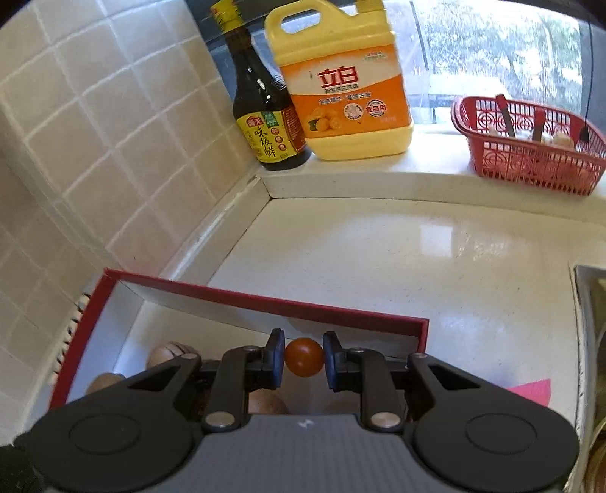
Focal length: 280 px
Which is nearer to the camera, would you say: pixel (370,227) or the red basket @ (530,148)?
The red basket @ (530,148)
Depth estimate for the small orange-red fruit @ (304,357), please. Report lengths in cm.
12.2cm
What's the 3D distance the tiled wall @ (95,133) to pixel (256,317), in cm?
25.1cm
